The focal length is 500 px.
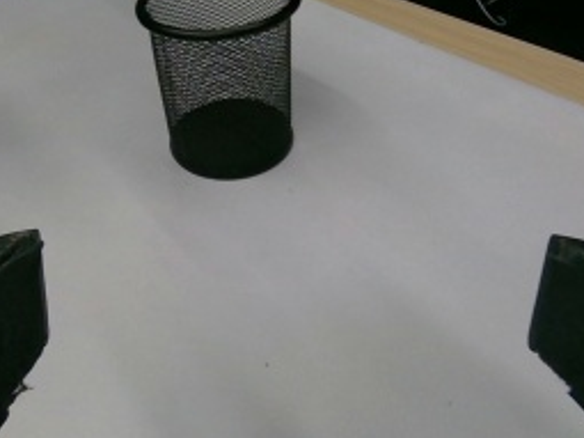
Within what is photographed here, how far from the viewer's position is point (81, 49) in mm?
426

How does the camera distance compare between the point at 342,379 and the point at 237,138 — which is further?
the point at 237,138

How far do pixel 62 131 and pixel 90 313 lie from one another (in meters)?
0.16

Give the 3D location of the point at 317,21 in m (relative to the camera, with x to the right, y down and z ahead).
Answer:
(0.022, -0.176, 0.445)

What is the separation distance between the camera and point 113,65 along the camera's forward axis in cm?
40.6

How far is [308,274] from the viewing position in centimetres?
25.8

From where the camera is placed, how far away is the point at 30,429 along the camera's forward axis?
203 mm

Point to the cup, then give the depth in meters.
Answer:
[223,72], 0.259 meters

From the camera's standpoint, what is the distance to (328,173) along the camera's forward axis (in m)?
0.31

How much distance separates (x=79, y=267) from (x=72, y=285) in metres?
0.01

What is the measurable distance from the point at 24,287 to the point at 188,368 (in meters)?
0.16

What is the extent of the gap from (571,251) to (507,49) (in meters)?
0.41

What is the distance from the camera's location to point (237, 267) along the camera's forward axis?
0.26 metres

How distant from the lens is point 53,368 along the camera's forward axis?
0.22 metres

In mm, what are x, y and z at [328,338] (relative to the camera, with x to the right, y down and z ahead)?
(16, 55, 233)

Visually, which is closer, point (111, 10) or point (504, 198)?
point (504, 198)

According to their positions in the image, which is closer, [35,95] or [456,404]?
[456,404]

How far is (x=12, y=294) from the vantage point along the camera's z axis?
0.07 meters
